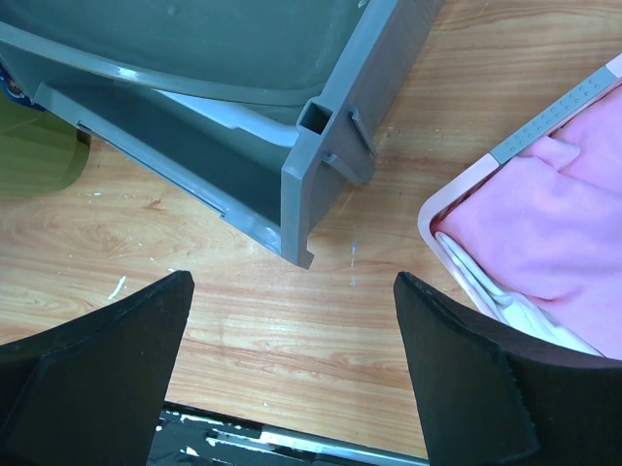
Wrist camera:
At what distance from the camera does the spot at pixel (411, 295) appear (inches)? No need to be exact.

5 inches

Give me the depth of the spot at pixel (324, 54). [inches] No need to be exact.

10 inches

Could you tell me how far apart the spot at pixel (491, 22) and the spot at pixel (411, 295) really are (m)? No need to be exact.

0.30 metres

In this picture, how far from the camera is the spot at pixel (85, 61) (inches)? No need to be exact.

7 inches

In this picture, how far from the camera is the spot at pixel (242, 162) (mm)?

342 millimetres

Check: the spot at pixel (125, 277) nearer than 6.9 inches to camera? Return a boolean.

False

